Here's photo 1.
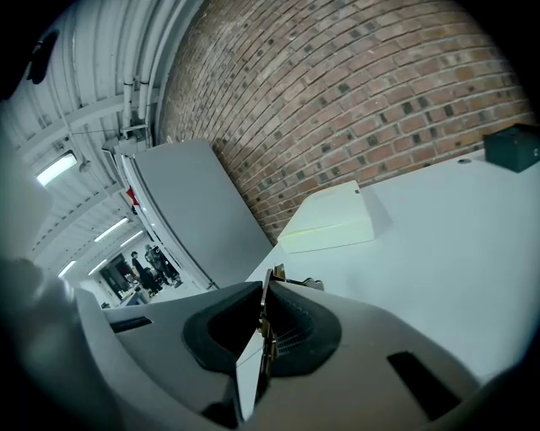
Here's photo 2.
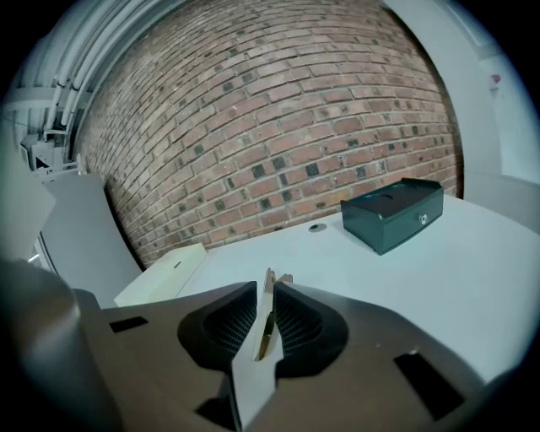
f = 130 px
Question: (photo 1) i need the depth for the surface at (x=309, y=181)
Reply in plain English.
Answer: The surface at (x=309, y=181) sits 63.1 cm from the camera.

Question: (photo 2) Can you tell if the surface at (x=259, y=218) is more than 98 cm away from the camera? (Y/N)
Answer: N

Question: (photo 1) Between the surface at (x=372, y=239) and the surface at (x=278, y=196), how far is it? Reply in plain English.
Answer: The actual distance between the surface at (x=278, y=196) and the surface at (x=372, y=239) is close to 60.8 cm.

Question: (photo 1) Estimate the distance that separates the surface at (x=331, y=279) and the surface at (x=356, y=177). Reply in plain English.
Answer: A string stretched from the surface at (x=331, y=279) to the surface at (x=356, y=177) would measure 48.0 cm.

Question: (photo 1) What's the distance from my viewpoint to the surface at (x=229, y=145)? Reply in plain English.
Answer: From the lens, the surface at (x=229, y=145) is about 79.0 cm away.

